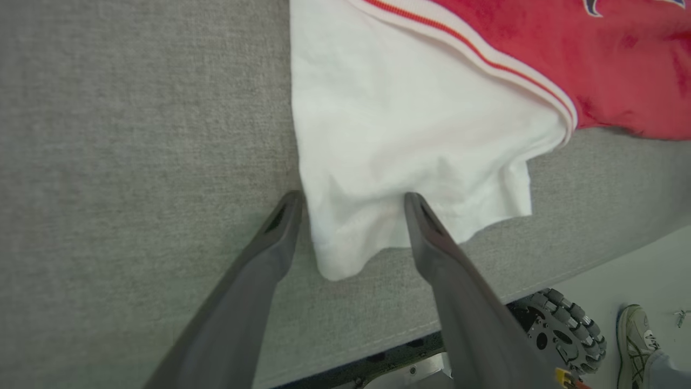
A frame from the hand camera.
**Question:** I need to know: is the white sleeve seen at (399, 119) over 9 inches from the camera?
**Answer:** No.

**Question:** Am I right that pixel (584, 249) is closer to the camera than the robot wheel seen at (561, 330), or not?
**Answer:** Yes.

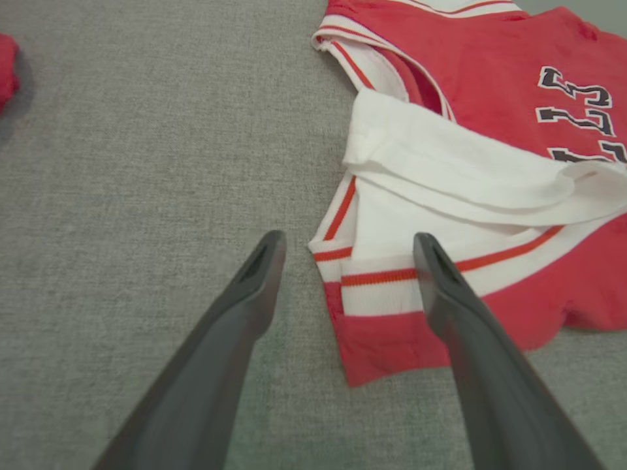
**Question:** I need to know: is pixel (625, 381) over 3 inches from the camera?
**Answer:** Yes.

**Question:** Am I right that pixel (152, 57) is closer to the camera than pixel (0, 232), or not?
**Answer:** No.

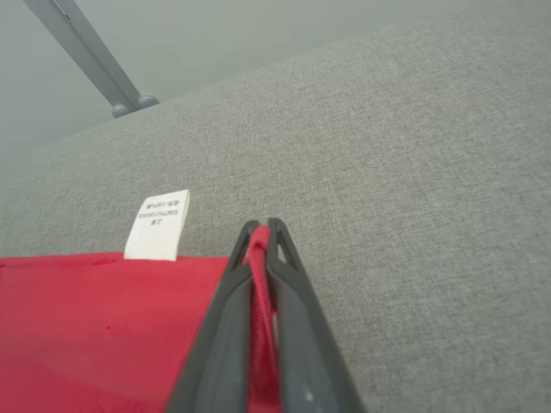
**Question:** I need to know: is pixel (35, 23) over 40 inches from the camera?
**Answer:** No.

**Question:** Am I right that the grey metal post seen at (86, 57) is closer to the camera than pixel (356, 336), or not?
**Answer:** No.

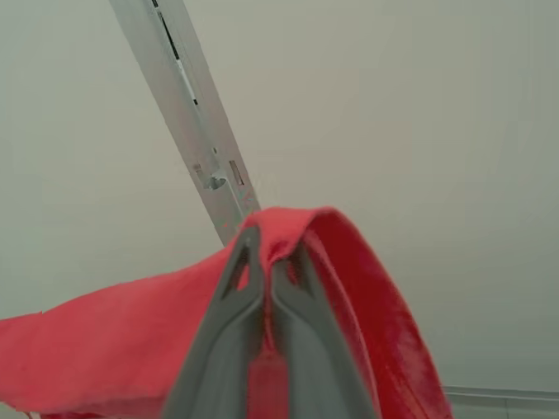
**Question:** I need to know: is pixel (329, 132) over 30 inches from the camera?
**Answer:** No.

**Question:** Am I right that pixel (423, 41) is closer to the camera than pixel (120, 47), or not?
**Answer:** Yes.

